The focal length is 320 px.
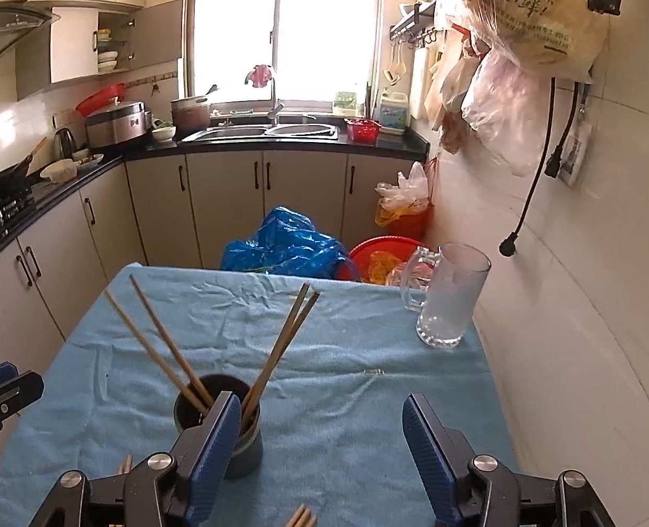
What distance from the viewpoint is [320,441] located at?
33.2 centimetres

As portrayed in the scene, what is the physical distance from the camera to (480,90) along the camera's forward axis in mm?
496

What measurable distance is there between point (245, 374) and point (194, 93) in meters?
1.938

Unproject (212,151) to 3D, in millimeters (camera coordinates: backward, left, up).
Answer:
(-1329, 492, 517)

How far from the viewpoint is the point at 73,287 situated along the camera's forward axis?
1038 millimetres

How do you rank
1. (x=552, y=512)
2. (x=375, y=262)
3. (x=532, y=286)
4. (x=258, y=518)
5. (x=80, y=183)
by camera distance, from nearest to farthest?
(x=552, y=512), (x=258, y=518), (x=532, y=286), (x=375, y=262), (x=80, y=183)

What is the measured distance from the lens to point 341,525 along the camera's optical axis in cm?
24.7

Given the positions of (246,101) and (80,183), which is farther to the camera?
(246,101)

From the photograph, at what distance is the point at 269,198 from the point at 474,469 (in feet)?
4.779

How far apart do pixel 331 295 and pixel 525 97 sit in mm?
533

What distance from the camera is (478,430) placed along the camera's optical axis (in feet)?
1.136

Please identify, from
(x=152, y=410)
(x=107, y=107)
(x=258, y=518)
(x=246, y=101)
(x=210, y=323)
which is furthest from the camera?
(x=246, y=101)

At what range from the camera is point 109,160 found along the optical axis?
4.020ft

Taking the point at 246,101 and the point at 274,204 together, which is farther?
the point at 246,101

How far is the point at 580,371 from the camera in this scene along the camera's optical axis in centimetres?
35.5

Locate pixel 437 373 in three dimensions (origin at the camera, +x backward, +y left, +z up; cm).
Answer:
(-42.7, -16.4, -15.4)

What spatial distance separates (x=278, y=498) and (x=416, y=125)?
161.8 cm

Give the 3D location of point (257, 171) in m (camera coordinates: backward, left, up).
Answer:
(-1.378, 0.294, 0.416)

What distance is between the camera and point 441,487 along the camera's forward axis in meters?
0.069

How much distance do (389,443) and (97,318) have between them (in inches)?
20.28

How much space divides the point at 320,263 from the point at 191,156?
96.4 cm

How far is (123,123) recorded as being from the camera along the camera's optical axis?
1229mm

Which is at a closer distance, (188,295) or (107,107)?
(188,295)
